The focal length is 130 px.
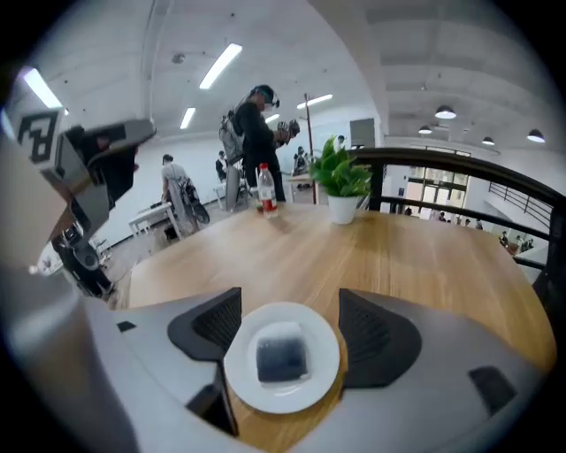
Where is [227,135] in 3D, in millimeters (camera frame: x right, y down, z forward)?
(-478, -742, 941)

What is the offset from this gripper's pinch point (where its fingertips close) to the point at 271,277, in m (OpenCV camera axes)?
(-0.022, 0.061, 0.175)

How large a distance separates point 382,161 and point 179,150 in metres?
6.797

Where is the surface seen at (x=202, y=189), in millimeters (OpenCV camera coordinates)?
(-3809, -1622, 5451)

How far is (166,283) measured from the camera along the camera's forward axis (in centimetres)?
28.1

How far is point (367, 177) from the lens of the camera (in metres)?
0.407

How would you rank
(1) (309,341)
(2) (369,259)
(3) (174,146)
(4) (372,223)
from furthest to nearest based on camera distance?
(3) (174,146) → (4) (372,223) → (2) (369,259) → (1) (309,341)

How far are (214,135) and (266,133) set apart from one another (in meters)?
6.568

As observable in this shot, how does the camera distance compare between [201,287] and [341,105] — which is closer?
[201,287]

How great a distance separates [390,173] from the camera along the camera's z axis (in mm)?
5693

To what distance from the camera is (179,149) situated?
4.314 m

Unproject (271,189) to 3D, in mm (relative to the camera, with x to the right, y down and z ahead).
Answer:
(-61, -151, 559)

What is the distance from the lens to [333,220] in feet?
1.511

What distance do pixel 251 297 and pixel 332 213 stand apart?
1.181 ft

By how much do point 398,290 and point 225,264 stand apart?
0.401 m

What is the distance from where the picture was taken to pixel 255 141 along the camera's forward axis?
92.4 cm

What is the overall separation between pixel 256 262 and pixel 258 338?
188 millimetres

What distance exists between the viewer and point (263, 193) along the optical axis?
0.560 m

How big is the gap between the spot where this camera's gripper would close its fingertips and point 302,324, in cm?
12.6

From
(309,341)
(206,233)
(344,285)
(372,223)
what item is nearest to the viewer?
(309,341)

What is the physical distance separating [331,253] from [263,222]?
1.072ft

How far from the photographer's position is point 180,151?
14.309 feet

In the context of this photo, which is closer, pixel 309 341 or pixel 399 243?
pixel 309 341

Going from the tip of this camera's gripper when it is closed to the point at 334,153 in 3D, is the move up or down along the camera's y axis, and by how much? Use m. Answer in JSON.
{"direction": "up", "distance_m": 0.281}

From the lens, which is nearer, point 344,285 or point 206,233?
point 344,285

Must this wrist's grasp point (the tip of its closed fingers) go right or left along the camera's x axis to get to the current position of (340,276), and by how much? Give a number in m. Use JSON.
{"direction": "right", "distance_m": 0.121}

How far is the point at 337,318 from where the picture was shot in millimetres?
177
